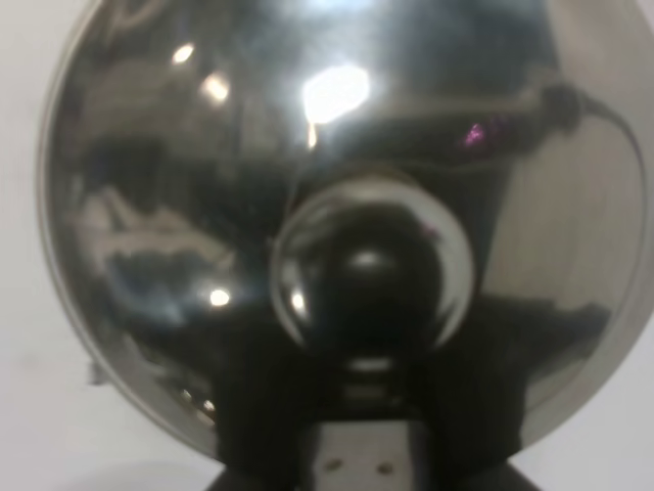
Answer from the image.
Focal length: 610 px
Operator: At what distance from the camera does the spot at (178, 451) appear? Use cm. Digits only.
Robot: 23.3
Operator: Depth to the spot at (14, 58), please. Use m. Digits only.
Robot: 0.179
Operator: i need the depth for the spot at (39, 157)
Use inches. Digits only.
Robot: 7.2
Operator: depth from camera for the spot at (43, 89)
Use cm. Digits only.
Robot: 18.4
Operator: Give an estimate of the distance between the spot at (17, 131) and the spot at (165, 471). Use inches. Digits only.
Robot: 5.1
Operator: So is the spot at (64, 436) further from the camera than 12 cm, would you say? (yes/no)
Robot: yes
